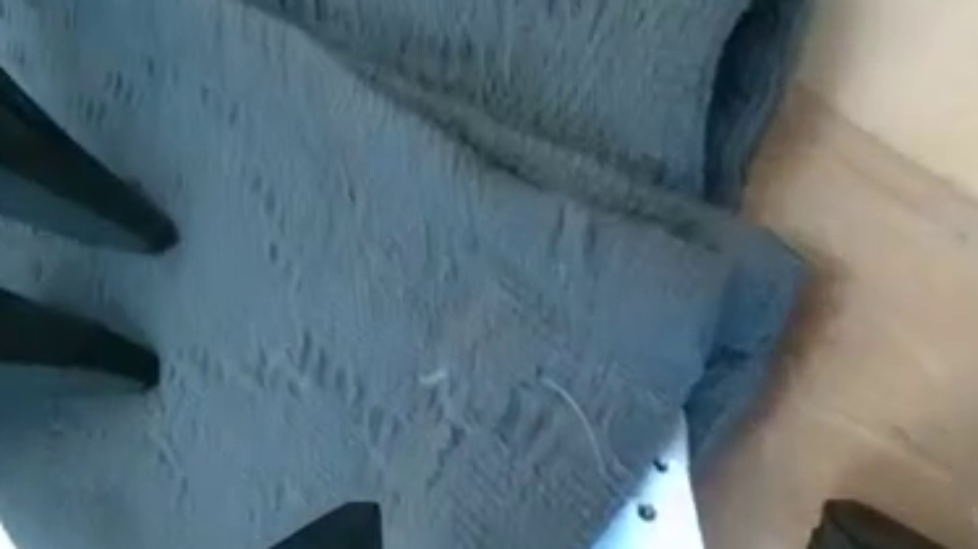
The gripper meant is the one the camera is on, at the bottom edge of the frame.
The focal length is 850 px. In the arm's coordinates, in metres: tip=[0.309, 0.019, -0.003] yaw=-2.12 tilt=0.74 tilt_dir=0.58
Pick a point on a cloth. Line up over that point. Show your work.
Cloth: at (432, 113)
Where the gripper would land: (652, 525)
Offset right in the picture: about -0.041 m
Offset up in the picture: about 0.062 m
Picture right, in the arm's axes = (cos(yaw), sin(yaw)) = (cos(-2.12), sin(-2.12)) = (-0.522, -0.853)
Picture up, in the arm's axes = (-sin(yaw), cos(yaw)) = (0.853, -0.522)
Move = offset right * picture right + offset up * picture up = -0.041 * (-0.522, -0.853) + 0.062 * (0.853, -0.522) = (0.074, 0.003) m
New position = tip + move = (0.309, 0.019) + (0.074, 0.003) = (0.383, 0.022) m
Length of the move = sqrt(0.074^2 + 0.003^2) = 0.074 m
Lined up before moving (within 0.02 m)? 0.074 >= 0.02, so no
